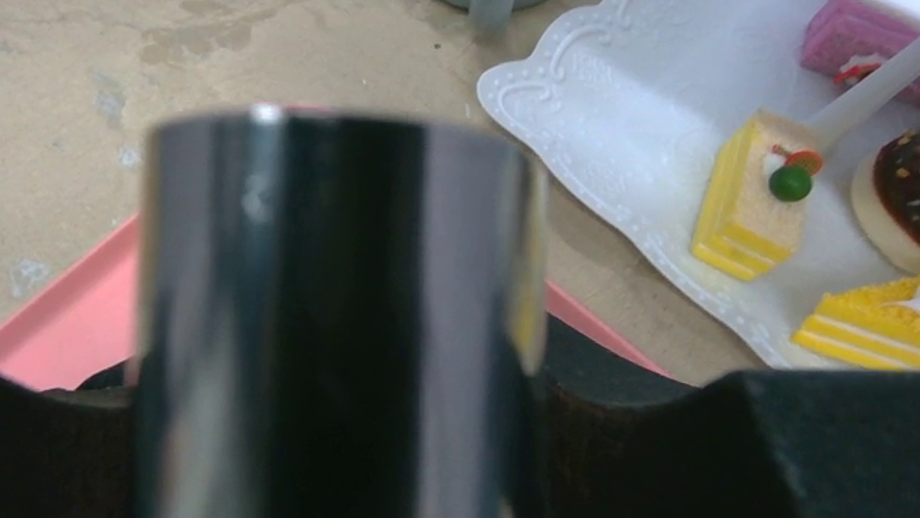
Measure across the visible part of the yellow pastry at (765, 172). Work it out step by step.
Actual size: about 7.2 cm
Opposite edges: (735, 276), (782, 117)
Size in the image = sqrt((782 - 735)^2 + (276 - 117)^2) = 166 px
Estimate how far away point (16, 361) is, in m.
0.243
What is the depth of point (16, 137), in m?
0.293
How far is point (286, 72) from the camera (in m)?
0.312
